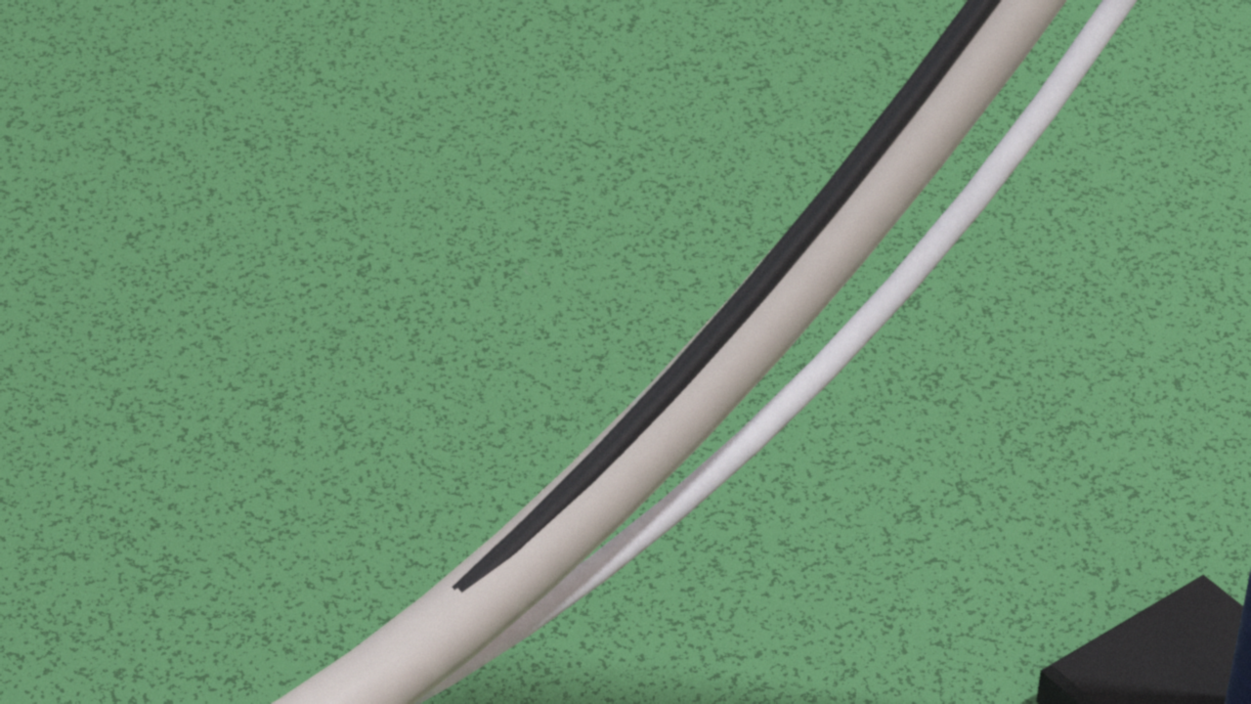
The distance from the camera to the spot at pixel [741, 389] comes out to 0.597m.
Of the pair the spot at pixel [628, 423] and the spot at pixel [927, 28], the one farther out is the spot at pixel [927, 28].
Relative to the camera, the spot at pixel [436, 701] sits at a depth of 0.843m.
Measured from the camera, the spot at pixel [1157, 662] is 0.836m away.
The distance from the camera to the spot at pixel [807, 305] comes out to 0.596m.
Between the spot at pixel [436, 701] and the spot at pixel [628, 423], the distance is 0.265m.
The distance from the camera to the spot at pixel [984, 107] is 0.597m.
